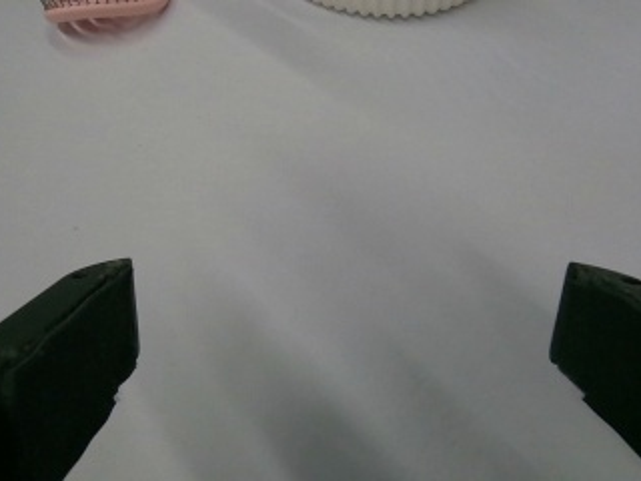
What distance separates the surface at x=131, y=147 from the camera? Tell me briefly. About 19.5 cm.
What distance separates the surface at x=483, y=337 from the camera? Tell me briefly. About 14.0 cm.
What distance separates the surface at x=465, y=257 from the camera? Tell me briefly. About 15.6 cm.
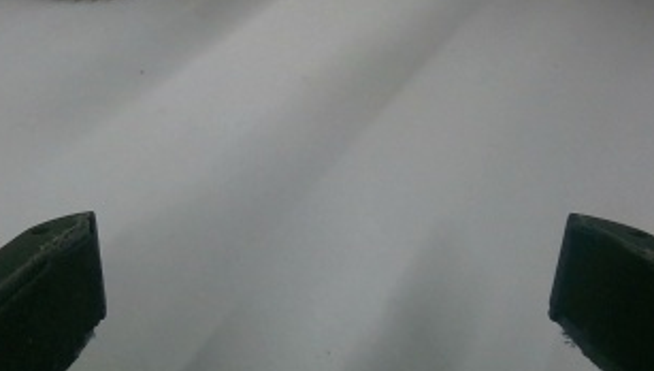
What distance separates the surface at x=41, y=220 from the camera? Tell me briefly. About 14.0 cm.
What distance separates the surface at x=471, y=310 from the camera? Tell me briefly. About 14.5 cm.
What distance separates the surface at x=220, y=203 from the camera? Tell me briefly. About 15.4 cm.
